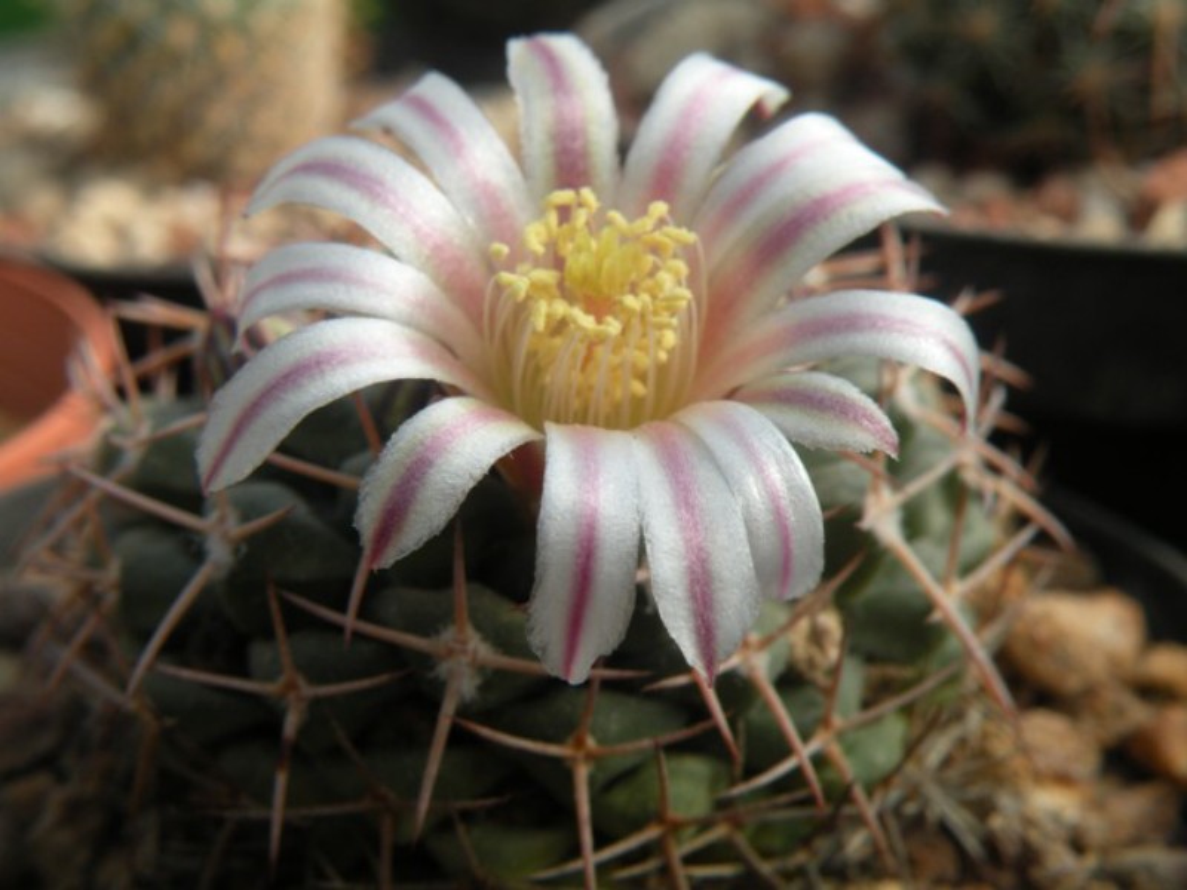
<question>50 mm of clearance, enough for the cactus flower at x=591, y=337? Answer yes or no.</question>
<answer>yes</answer>
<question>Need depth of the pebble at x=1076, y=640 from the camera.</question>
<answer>The depth is 132 mm.</answer>
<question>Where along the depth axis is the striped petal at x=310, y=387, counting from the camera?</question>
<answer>Looks like 90 mm.</answer>
